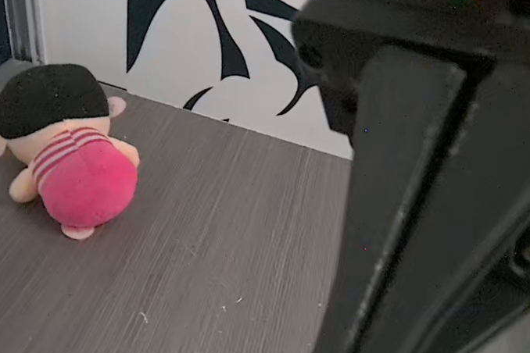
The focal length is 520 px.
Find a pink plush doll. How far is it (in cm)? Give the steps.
Pixel: (55, 112)
Endpoints: (1, 91), (129, 202)
Apparent size = √((129 − 1)² + (202 − 91)²) = 169 px
Real size ≈ 17.2 cm
Distance from the camera = focal length × real size / apparent size = 520 × 17.2 / 169 = 52.9 cm
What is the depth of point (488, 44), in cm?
9.9
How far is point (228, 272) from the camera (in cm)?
53.1
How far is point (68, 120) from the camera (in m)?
0.532
